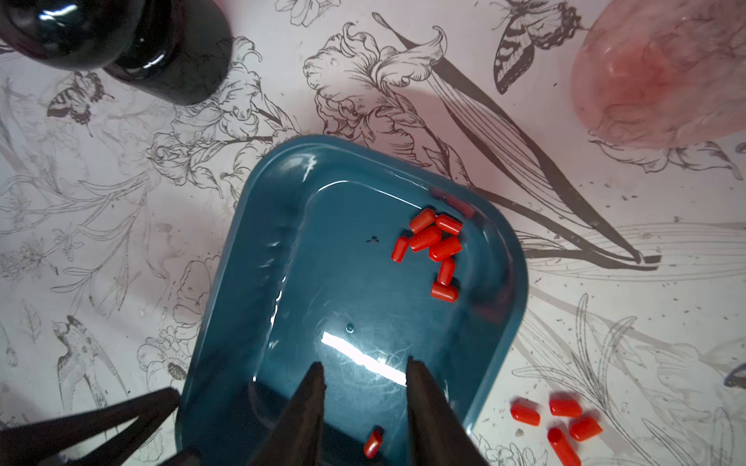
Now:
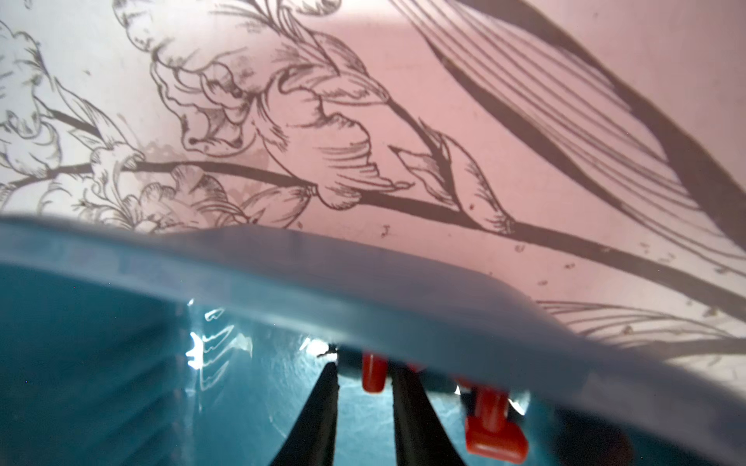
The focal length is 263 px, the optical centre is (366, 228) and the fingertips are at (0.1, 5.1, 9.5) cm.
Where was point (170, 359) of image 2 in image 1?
[293, 229]
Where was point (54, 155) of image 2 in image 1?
[253, 130]
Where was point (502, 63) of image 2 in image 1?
[476, 118]
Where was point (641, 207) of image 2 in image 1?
[529, 186]
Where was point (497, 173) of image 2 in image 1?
[468, 164]
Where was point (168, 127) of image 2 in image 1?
[317, 124]
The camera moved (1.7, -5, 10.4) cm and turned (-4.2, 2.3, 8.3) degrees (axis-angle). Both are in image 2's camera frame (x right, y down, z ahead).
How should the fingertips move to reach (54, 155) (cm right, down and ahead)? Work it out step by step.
Same point in image 1: (253, 130)
Lens distortion: small
With the camera's turn undone = (253, 130) rotated by (4.2, -2.3, -8.3) degrees = (222, 124)
Shift in x = 222 - 54 = 168 px
Pixels from centre = 222 - 366 = -144 px
Depth = (focal length × move right - pixels from centre × move ahead) / shift = (263 × 1.7 - (-144) × 10.4) / 168 = (447.1 - (-1497.6)) / 168 = 1944.7 / 168 = 11.6 cm
Right of the camera ≈ -13.8 cm
Down from the camera ≈ -3.0 cm
From the fingertips = (right, down, depth) - fingertips = (-13.8, -3.0, 11.6) - (0.1, 5.1, 9.5) = (-13.9, -8.1, 2.1) cm
If I closed now, would that point be between the fingertips? no
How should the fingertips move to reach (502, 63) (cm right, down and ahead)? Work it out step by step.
Same point in image 1: (476, 118)
Lens distortion: small
With the camera's turn undone = (476, 118) rotated by (4.2, -2.3, -8.3) degrees = (449, 82)
Shift in x = 449 - 502 = -53 px
Pixels from centre = 449 - 366 = 83 px
Depth = (focal length × move right - pixels from centre × move ahead) / shift = (263 × 1.7 - 83 × 10.4) / (-53) = (447.1 - 863.2) / (-53) = -416.1 / (-53) = 7.9 cm
Right of the camera ≈ 4.1 cm
Down from the camera ≈ -4.6 cm
From the fingertips = (right, down, depth) - fingertips = (4.1, -4.6, 7.9) - (0.1, 5.1, 9.5) = (4.0, -9.7, -1.6) cm
If I closed now, would that point be between the fingertips? no
